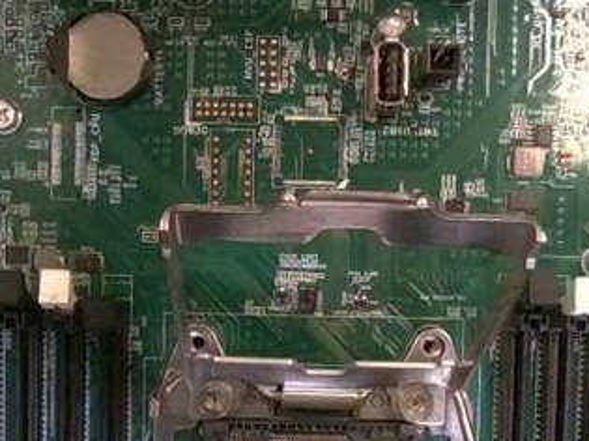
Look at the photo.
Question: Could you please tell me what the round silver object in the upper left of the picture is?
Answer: It is a coin cell battery.

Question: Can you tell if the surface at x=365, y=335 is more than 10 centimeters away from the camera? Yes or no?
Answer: Yes

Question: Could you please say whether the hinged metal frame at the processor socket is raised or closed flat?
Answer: Raised open

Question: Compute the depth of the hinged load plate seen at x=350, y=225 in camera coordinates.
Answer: ~11.6 centimeters

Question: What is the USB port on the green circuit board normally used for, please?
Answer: Plugging in USB devices

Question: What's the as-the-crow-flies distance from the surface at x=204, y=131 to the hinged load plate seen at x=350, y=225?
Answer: ~7.2 centimeters

